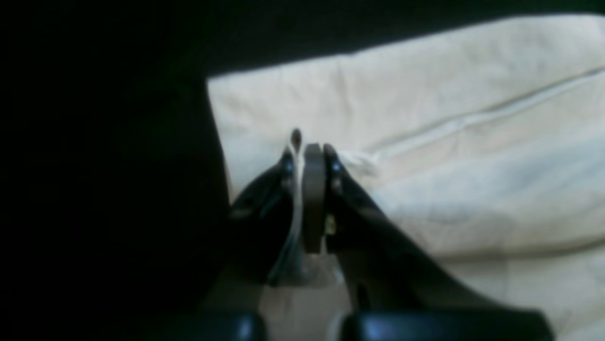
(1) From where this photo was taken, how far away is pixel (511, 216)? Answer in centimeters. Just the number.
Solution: 11.7
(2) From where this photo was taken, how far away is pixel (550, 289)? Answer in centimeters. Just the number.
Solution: 11.9
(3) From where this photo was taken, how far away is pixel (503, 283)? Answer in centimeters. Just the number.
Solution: 11.5
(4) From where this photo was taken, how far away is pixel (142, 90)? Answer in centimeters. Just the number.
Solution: 14.4
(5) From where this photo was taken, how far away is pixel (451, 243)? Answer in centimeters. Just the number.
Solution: 11.6
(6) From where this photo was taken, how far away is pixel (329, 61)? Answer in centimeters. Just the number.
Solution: 13.0
